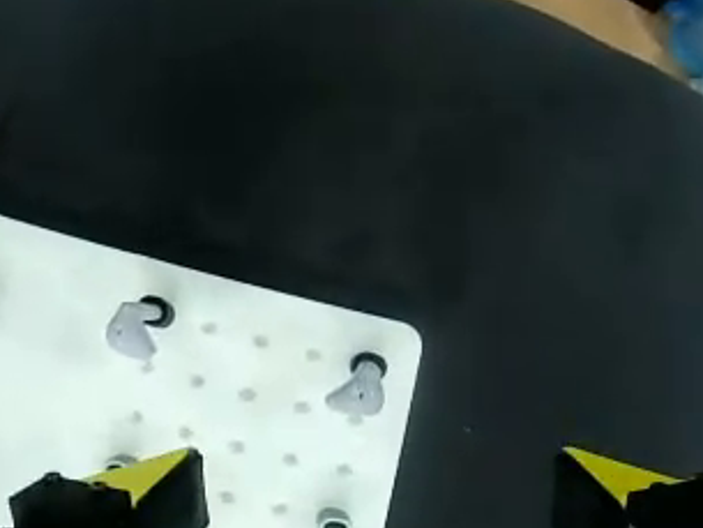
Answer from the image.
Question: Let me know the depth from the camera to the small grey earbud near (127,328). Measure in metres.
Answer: 0.138

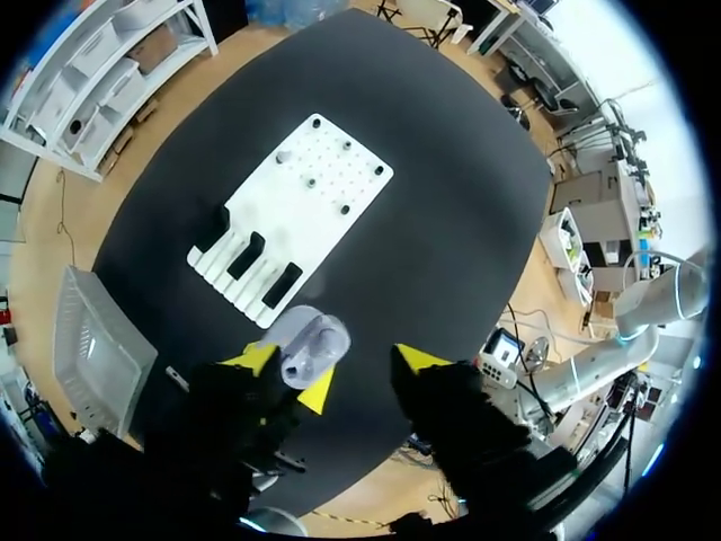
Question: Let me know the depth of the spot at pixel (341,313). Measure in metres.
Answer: 0.331

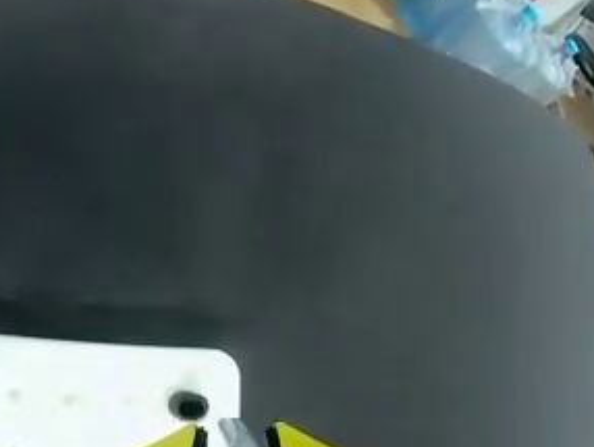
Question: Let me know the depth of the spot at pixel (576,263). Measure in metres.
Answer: 0.284

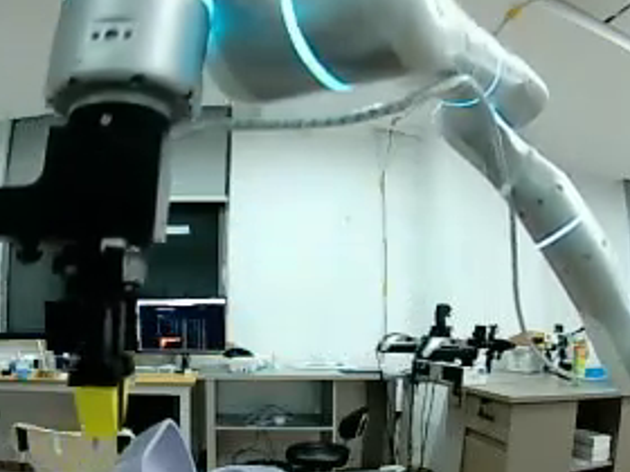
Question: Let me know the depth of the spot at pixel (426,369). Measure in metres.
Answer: 2.307

